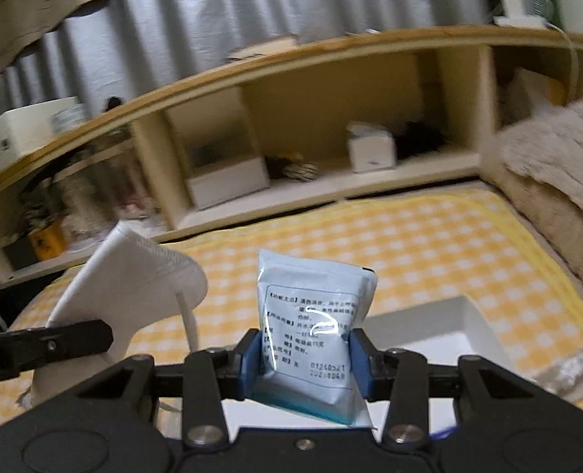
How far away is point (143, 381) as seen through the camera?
75mm

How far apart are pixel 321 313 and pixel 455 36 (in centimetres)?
62.5

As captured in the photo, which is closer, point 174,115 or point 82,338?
point 82,338

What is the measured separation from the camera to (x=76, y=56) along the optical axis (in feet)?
2.586

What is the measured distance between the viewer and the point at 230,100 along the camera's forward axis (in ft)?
2.297

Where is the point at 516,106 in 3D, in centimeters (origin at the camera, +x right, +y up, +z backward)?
(55.9, 33.6, -68.0)

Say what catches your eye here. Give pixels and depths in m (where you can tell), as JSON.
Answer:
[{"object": "pale blue sealed packet", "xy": [311, 328], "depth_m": 0.122}, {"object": "clear crumpled wrapper", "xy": [573, 374]}, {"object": "yellow checked bed cover", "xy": [416, 245], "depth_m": 0.494}]

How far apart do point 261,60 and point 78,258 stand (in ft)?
2.102

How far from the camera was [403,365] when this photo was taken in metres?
0.085

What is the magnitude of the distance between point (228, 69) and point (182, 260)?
499 mm

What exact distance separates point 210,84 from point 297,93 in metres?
0.294

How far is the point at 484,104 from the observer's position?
586 mm

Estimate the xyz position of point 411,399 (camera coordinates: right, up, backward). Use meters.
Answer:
(0.026, -0.035, -0.065)

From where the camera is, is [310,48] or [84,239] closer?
[310,48]

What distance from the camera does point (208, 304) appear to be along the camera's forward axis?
502mm

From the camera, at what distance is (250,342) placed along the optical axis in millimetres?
113

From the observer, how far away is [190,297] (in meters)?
0.172

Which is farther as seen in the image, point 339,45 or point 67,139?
point 67,139
